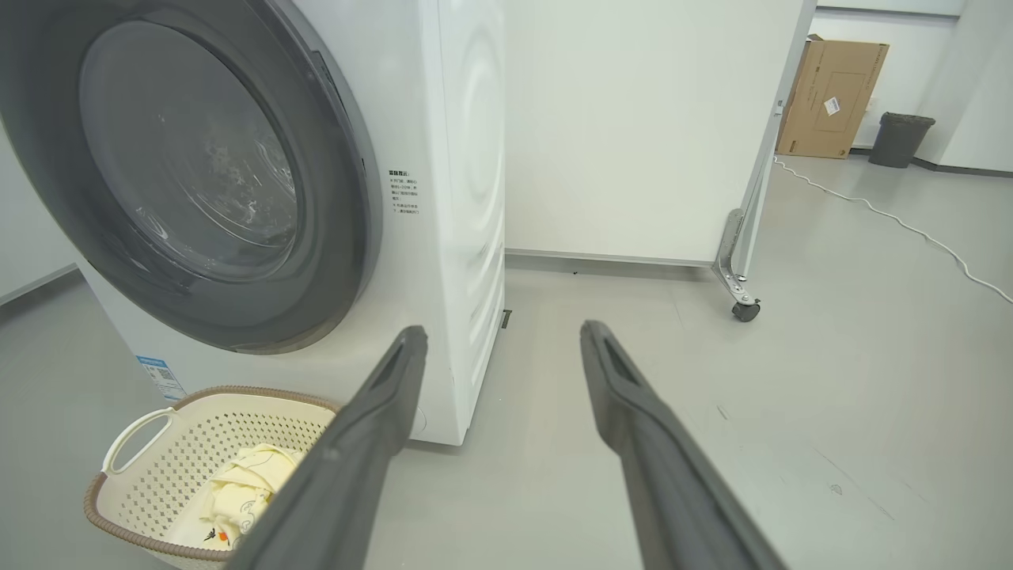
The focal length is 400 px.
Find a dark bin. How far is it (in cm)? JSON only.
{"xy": [902, 127], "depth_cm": 223.5}
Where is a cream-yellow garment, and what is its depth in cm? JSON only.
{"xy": [251, 477], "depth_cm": 49.0}
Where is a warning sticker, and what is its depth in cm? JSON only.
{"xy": [156, 369], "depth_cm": 64.9}
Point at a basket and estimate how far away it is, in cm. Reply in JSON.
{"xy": [226, 418], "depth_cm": 59.1}
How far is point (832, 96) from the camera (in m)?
2.270
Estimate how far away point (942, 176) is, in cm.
200.5
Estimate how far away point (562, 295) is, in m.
1.055
